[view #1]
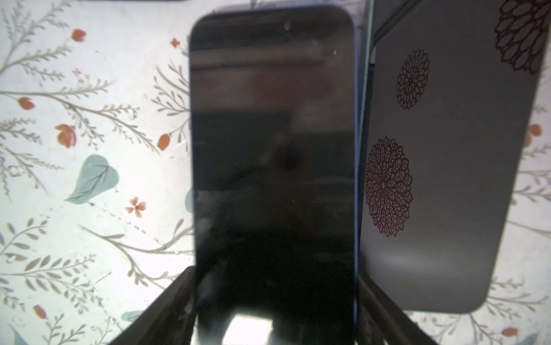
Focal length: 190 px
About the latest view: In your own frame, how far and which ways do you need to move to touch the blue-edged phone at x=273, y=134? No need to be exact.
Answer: 0cm left, 6cm up, 2cm forward.
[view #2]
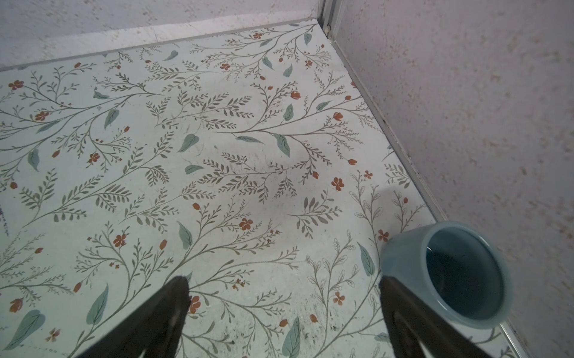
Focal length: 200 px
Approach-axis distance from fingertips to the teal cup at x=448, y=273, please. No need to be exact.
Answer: ~9cm.
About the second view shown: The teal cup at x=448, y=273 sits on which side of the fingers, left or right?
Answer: Right.
